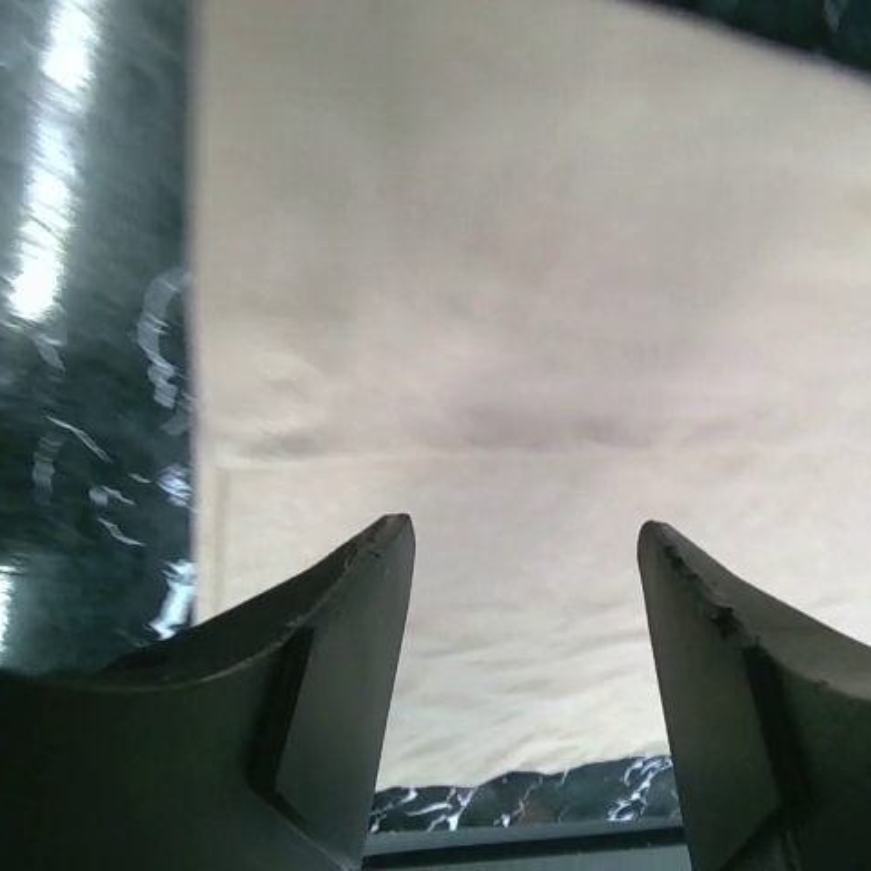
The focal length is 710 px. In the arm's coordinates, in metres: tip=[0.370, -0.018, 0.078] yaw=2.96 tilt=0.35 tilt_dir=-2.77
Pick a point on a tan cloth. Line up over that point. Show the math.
Tan cloth: pixel (561, 273)
Going straight down, the gripper lands at: (457, 367)
Error right in the image ≈ 0.029 m
Error up in the image ≈ 0.026 m
Image right, in the arm's axes = (cos(yaw), sin(yaw)) = (cos(2.96), sin(2.96)) = (-0.984, 0.181)
Image up, in the arm's axes = (-sin(yaw), cos(yaw)) = (-0.181, -0.984)
Move = error right × image right + error up × image up = 0.029 × (-0.984, 0.181) + 0.026 × (-0.181, -0.984) = (-0.033, -0.020) m
New position = tip + move = (0.370, -0.018) + (-0.033, -0.020) = (0.337, -0.038) m
Distance to move = √((-0.033)² + (-0.020)²) = 0.039 m
Lined up already (within 0.02 m)? 0.039 ≥ 0.02, so no
